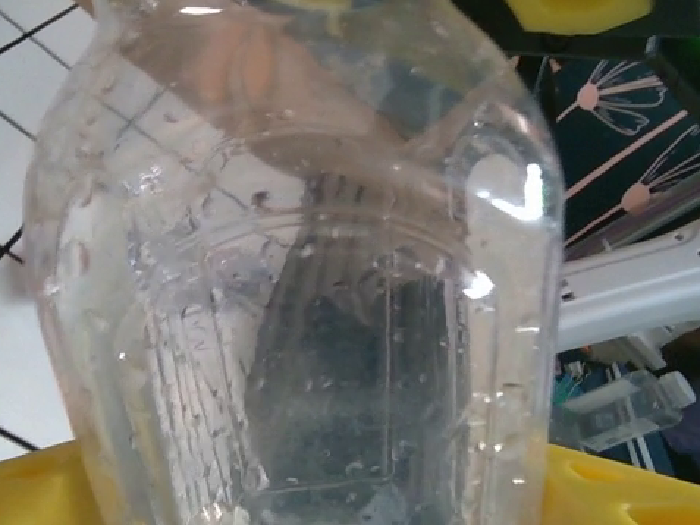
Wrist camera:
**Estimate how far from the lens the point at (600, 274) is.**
40 centimeters

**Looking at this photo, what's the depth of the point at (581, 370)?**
86 centimeters

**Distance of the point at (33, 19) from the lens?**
47 centimeters

